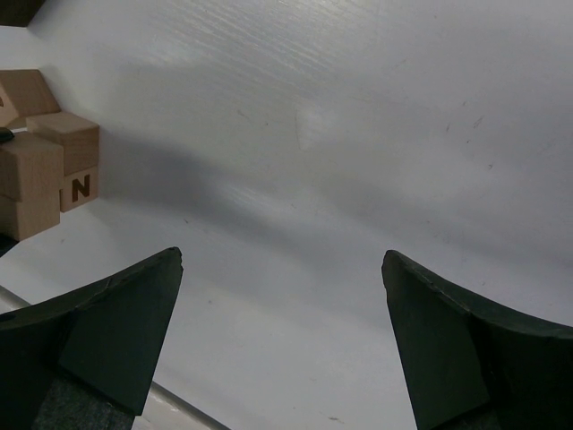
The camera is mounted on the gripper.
In an image editor, if I drag the gripper horizontally until it overlaps the plain cube @ (64, 129), which direction, right or left, do I drag? Return JSON.
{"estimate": "left"}

Looking at a transparency of this image from the side where it reads correctly, is the plain cube @ (64, 129) to the left or right? Return JSON.
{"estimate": "left"}

